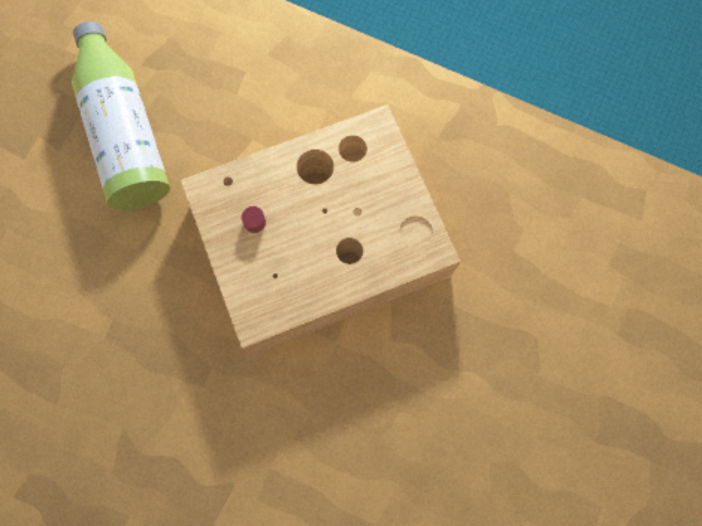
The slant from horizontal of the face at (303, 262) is 0 degrees.
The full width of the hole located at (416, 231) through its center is 3.0 centimeters.
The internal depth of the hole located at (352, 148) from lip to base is 2.7 centimeters.
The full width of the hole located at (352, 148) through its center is 2.7 centimeters.
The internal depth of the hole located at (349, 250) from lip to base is 4.9 centimeters.
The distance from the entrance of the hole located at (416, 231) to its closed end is 0.3 centimeters.
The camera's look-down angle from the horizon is 76 degrees.
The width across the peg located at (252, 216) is 2.0 centimeters.
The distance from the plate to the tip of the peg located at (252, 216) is 1.6 centimeters.
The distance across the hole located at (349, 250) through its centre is 2.5 centimeters.
